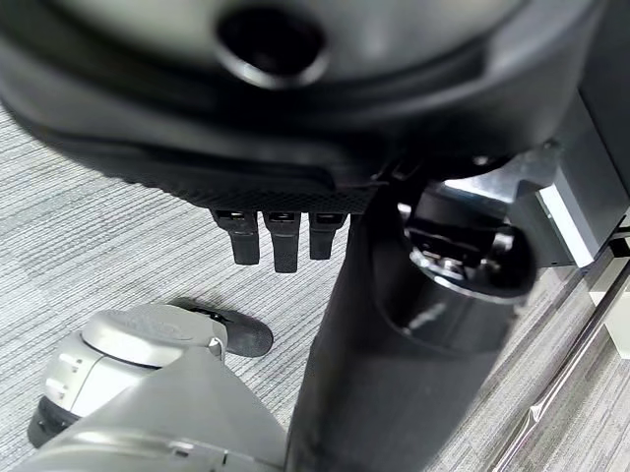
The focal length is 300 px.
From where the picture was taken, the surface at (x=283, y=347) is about 618 mm away.
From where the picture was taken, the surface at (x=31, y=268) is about 486 mm away.
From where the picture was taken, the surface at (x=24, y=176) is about 486 mm away.
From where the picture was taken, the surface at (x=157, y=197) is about 552 mm away.
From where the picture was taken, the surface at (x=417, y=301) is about 61 mm away.
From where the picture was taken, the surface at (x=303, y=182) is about 68 mm away.
